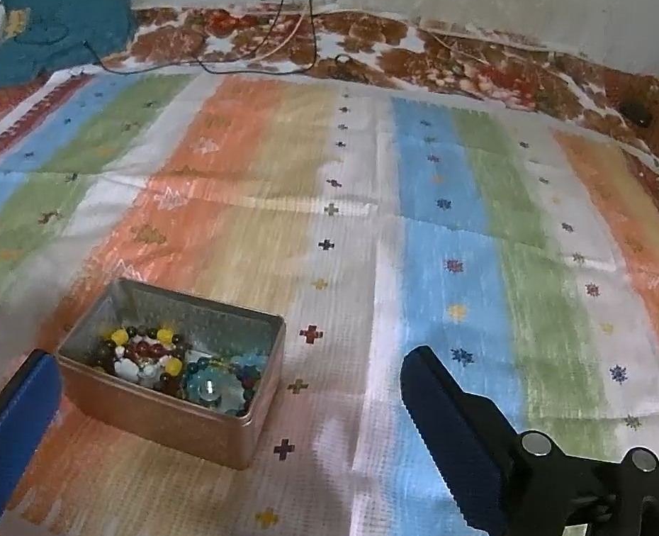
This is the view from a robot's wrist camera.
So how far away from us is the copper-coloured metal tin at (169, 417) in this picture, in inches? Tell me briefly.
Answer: Somewhere near 9.8 inches.
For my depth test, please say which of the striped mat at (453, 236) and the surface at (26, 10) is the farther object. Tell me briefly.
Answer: My answer is the surface at (26, 10).
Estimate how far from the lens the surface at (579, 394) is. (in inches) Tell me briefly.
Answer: Estimated at 13.9 inches.
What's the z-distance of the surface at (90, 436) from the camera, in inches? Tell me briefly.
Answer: I'd say 10.5 inches.
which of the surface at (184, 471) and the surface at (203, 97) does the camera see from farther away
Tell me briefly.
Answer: The surface at (203, 97), it's more distant.
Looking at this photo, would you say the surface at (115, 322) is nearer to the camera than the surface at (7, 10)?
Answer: Yep
